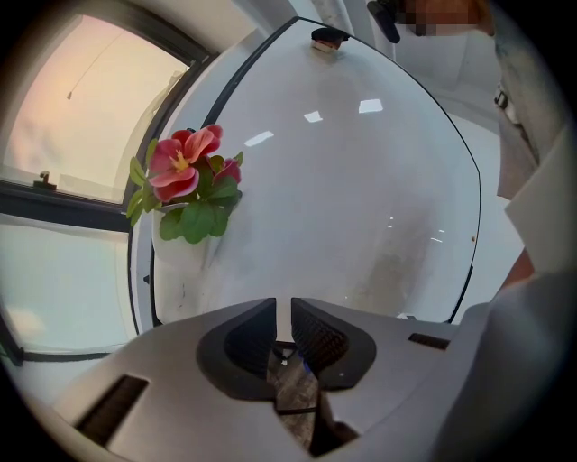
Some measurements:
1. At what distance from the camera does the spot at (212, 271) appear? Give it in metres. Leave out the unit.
0.194
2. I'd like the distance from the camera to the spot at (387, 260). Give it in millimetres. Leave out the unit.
238
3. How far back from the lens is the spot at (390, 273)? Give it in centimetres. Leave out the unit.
24.4
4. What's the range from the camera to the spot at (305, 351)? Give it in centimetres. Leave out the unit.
8.6
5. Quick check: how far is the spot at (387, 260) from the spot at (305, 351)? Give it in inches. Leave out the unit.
9.7
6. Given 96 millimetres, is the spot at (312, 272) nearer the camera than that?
no
